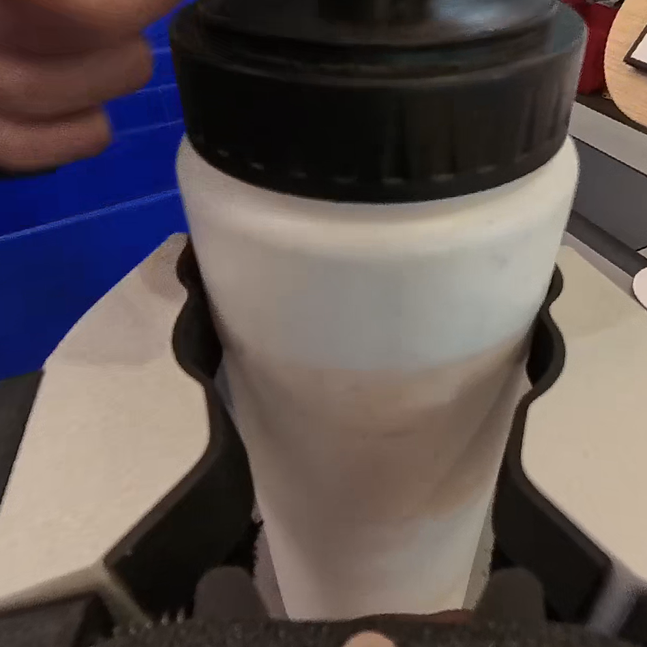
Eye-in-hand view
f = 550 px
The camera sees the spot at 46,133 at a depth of 14.9 centimetres.
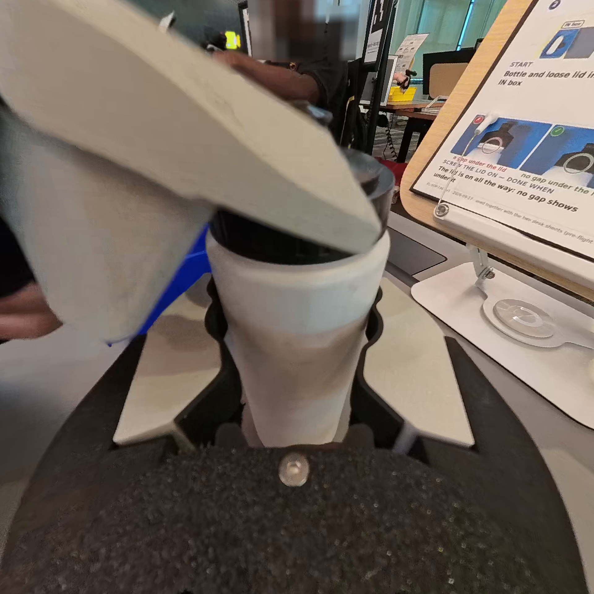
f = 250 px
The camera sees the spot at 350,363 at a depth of 11.6 centimetres.
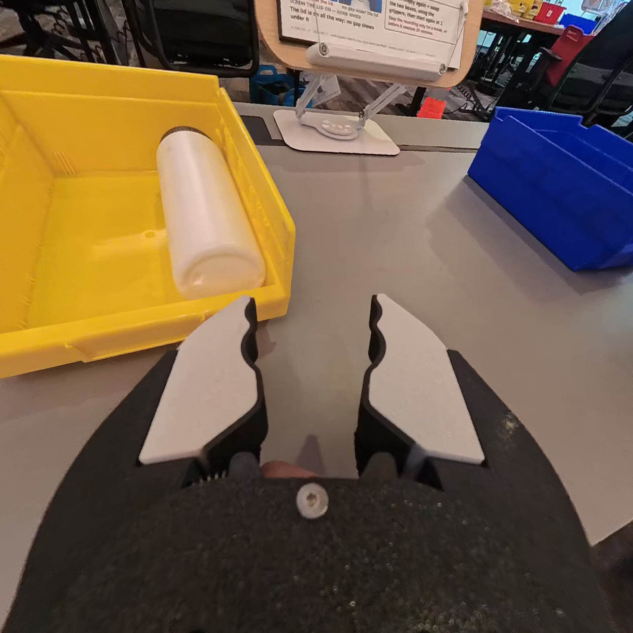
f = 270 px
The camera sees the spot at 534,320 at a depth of 30.6 centimetres.
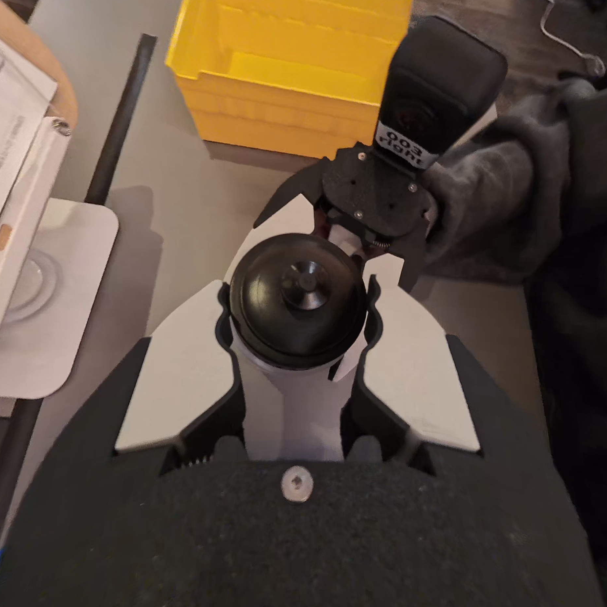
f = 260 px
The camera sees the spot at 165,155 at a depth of 35.9 centimetres.
